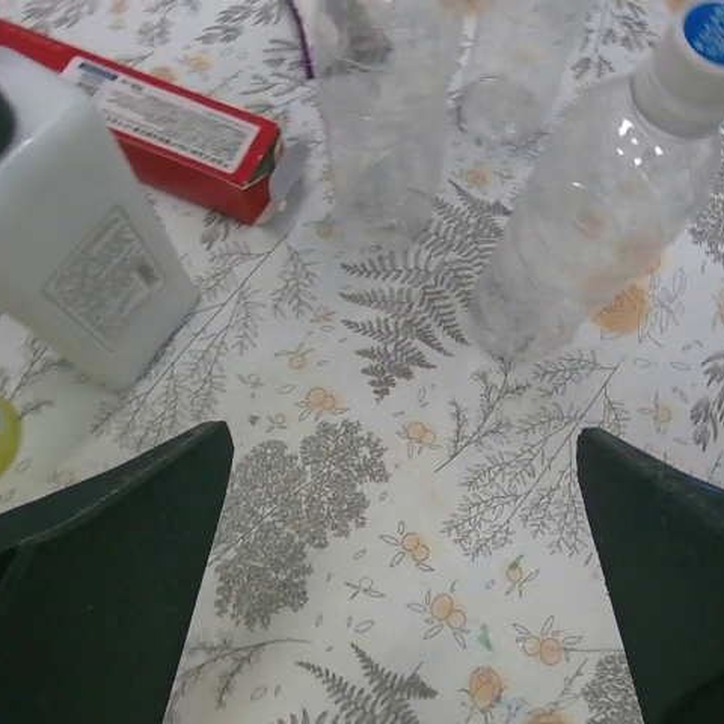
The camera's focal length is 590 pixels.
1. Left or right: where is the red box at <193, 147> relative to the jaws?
left
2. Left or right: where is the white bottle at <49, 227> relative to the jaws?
left
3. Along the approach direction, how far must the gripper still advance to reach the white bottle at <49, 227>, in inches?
3.6
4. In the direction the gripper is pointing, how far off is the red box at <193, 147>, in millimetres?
230
